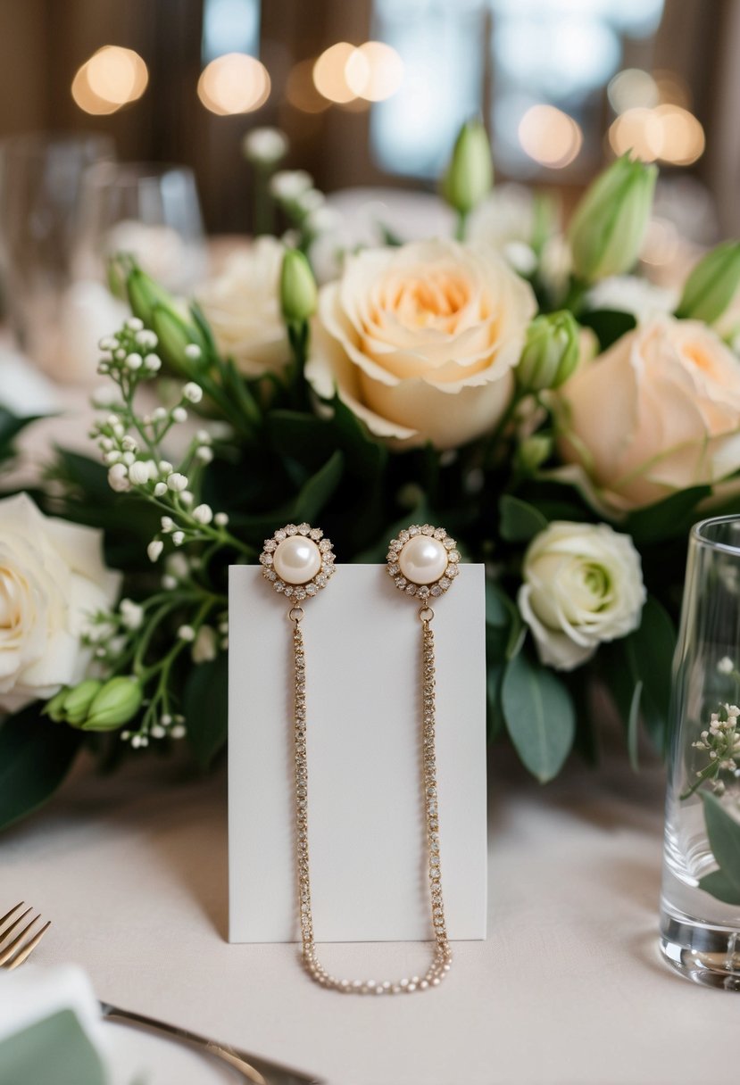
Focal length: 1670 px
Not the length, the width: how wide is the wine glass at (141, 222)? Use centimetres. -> 7 centimetres
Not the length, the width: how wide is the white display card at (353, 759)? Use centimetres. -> 7 centimetres
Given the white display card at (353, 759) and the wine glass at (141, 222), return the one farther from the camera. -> the wine glass
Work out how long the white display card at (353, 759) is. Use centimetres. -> 10 centimetres
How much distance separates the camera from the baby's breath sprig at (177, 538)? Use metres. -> 0.47 metres
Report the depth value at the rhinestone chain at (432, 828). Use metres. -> 0.46 metres
